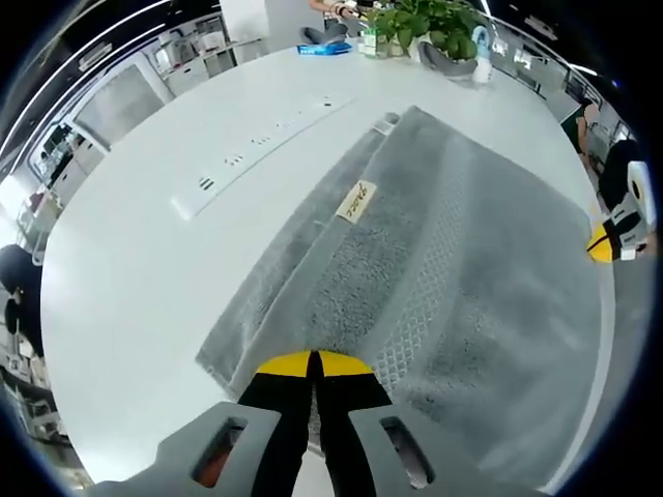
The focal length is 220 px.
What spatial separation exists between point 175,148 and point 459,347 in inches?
16.63

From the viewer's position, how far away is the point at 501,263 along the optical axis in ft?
0.42

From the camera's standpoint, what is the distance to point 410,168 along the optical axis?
7.03 inches

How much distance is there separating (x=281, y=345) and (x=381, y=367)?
58 mm

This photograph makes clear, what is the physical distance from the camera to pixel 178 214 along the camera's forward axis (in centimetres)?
19.0

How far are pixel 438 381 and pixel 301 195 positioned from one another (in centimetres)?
17.2

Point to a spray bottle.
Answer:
[482,51]

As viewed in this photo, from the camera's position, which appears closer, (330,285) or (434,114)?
(330,285)

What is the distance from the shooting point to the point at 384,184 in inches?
6.72

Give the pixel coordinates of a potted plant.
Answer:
[425, 26]

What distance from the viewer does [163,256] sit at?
0.17 m

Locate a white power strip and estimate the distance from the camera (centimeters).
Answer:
(260,140), 23.4 centimeters

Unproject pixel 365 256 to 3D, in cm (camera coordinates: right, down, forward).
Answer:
(2.7, 0.3, 14.0)

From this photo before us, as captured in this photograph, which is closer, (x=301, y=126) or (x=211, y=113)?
(x=301, y=126)

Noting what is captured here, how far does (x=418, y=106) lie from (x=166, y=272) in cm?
39.0

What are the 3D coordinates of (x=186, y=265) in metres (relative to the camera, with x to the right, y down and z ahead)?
(-0.115, 0.012, 0.160)

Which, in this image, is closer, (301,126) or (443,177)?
(443,177)

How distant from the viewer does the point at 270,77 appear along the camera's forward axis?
1.262ft

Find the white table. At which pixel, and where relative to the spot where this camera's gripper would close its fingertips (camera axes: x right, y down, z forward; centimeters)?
(135,281), offset (-18.5, -2.1, 3.4)

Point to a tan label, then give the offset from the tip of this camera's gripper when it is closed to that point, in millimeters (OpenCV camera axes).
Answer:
(354, 201), offset (27, -89, 41)

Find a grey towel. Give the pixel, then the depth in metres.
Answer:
[457,258], 0.133 metres

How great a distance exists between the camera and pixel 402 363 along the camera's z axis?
10.6 cm

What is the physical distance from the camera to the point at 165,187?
8.58 inches
